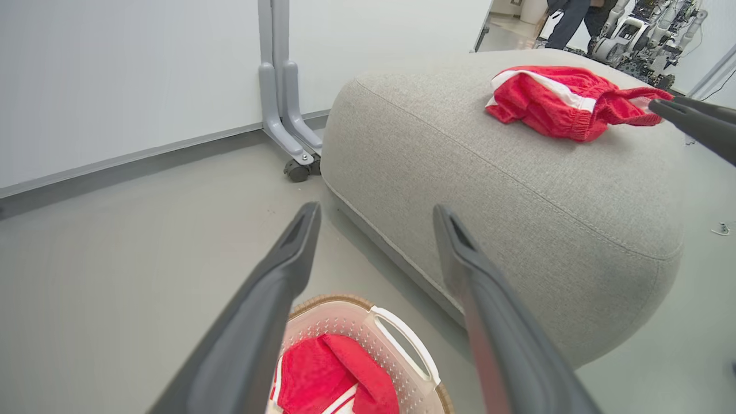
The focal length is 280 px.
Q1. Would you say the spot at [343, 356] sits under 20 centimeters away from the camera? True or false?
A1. False

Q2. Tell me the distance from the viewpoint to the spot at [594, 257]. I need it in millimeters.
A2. Somewhere near 295 millimeters.

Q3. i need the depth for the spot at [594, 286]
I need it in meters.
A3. The depth is 0.297 meters.

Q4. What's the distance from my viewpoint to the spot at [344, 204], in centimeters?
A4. The camera is 57.0 centimeters from the spot at [344, 204].

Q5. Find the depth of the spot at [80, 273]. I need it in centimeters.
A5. It's about 46.6 centimeters away.

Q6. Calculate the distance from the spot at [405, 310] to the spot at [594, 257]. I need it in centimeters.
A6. Roughly 33.3 centimeters in a straight line.

